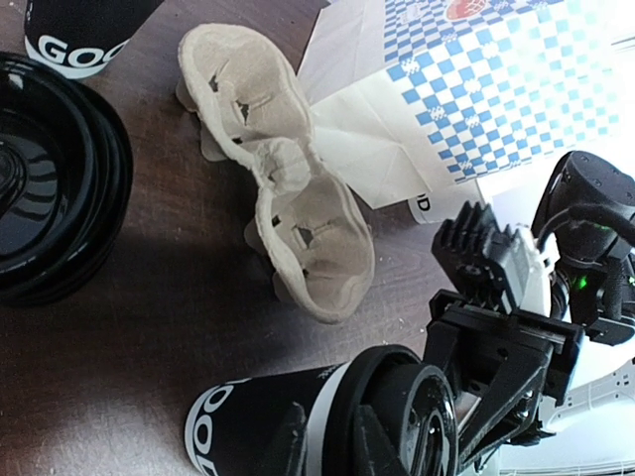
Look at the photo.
Query: I want to know how far the surface at (374, 44) is from the camera. Reply in plain English.
Result: 25.1 cm.
Query: The surface at (492, 375) and the surface at (524, 154): which of them is farther from the lens? Reply in plain English.
Result: the surface at (524, 154)
Query: What is the Euclidean distance between the surface at (524, 154) and the surface at (527, 236)? Reply in plain English.
Result: 19.0 cm or so.
Query: Find the distance between the surface at (586, 124) and the camera. Reply in plain English.
Result: I'd estimate 22.1 cm.
Query: Guess how far the surface at (246, 297) is from the lens. Reply in plain English.
Result: Estimated at 20.2 cm.
Query: How far is the surface at (527, 236) from where the picture was taken? Reply in plain English.
Result: 12.1 cm, roughly.
Query: depth from camera for the surface at (517, 36)
Reply in plain English.
Result: Roughly 17.7 cm.
Query: What's the straight distance from the surface at (246, 297) over to the surface at (586, 124)? Reply in plain English.
Result: Estimated: 31.5 cm.
